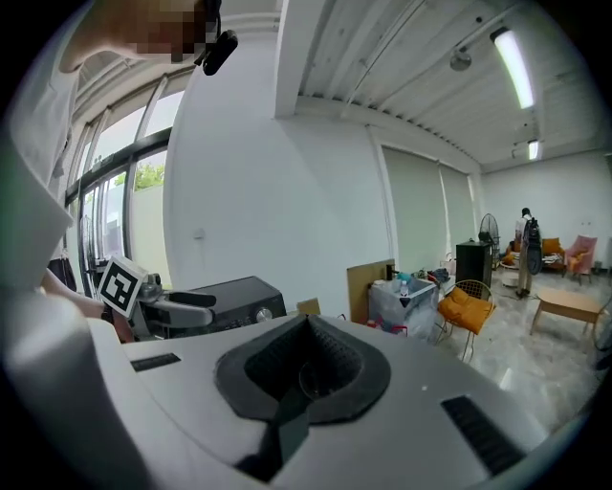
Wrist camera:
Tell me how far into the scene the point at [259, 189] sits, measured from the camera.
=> 123.6 cm.
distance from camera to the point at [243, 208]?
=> 120.9 cm.
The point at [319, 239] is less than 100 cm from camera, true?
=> Nope.
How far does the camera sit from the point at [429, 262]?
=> 206.2 cm.
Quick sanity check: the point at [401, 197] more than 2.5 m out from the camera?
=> Nope.
